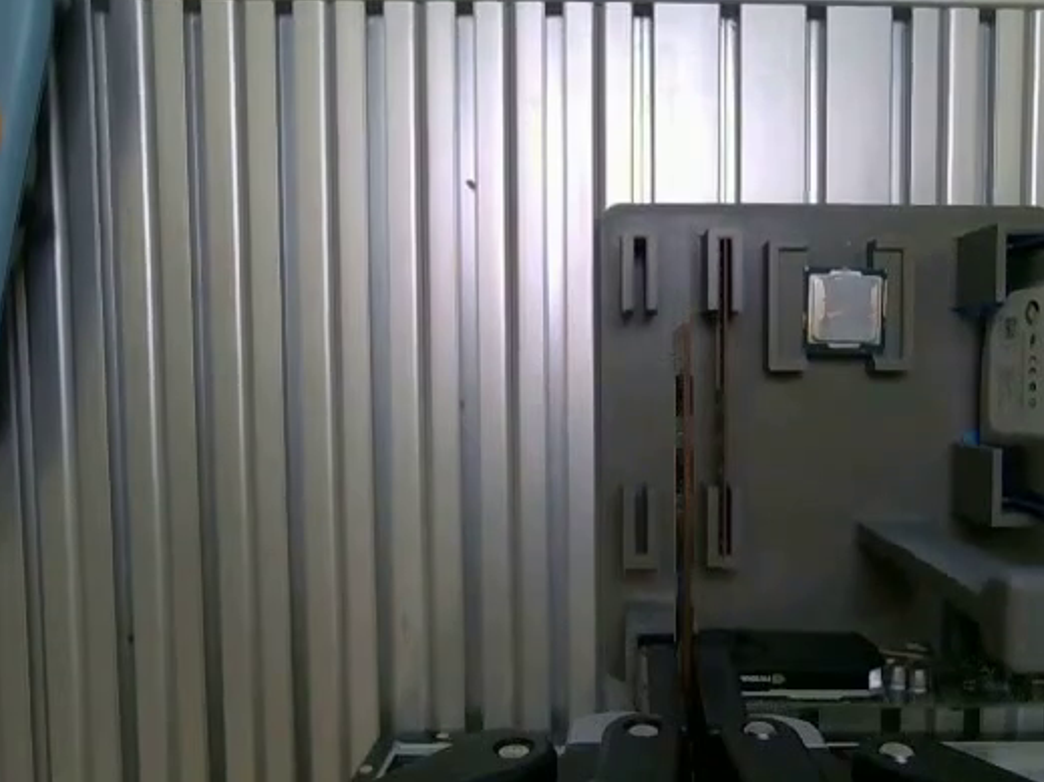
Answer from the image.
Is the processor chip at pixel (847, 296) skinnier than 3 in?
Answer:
Yes.
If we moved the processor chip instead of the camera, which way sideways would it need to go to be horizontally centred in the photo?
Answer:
Left.
